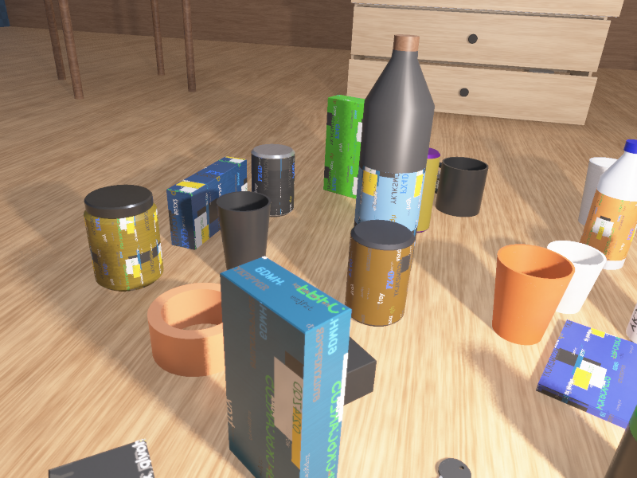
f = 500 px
Let me know the depth of the can at (378, 272).
Roughly 55.7 centimeters from the viewpoint.

Work out how far the jar at (123, 237) is from the camera's viewpoint.
Estimated at 60.1 centimeters.

is the spot at (60, 148) more distant from the lens than the spot at (103, 330)
Answer yes or no.
Yes.

Along the viewing direction, how far away is the spot at (576, 290)?
Close to 61.5 centimeters.

The spot at (209, 168) farther than the spot at (102, 190) by?
Roughly 17.1 centimeters.

